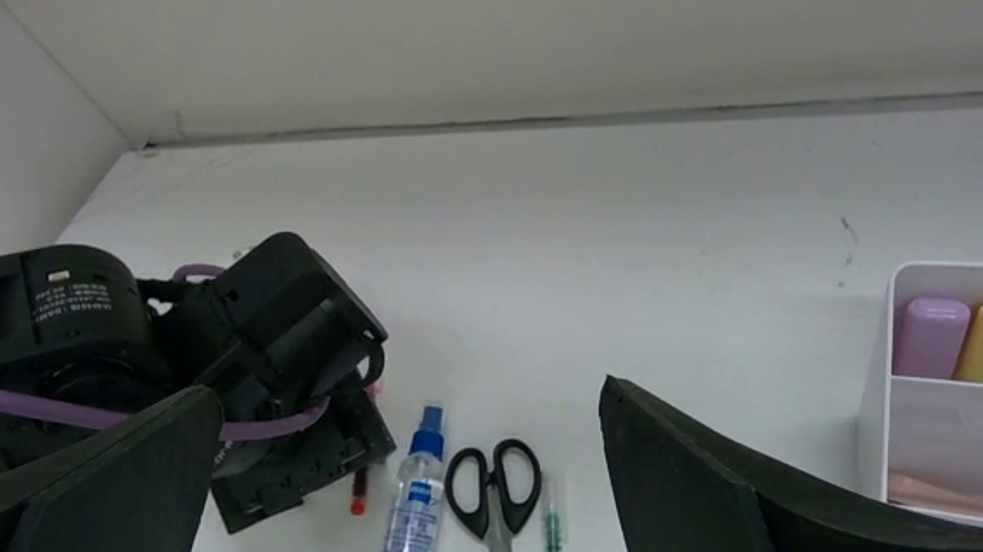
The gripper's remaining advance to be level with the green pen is 0.10 m.
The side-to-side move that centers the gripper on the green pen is 0.08 m to the right.
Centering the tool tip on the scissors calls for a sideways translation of 0.04 m to the right.
